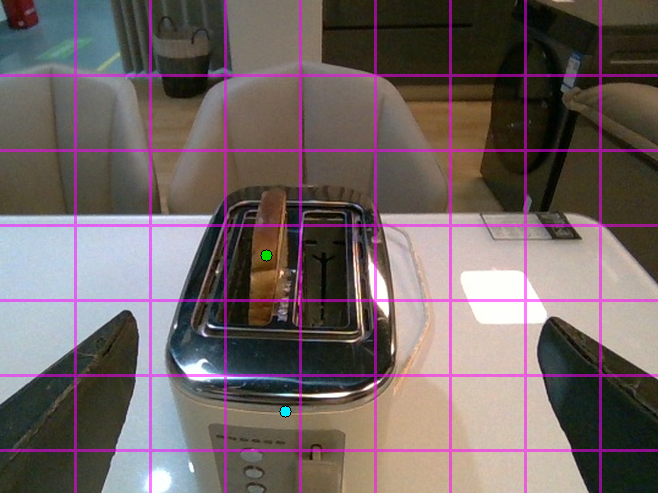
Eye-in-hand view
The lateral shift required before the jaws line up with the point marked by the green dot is 0.03 m left.
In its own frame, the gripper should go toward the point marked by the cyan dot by 0.02 m left and 0.17 m down.
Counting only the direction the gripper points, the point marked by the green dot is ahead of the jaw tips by 0.21 m.
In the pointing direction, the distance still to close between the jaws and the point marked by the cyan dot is 0.11 m.
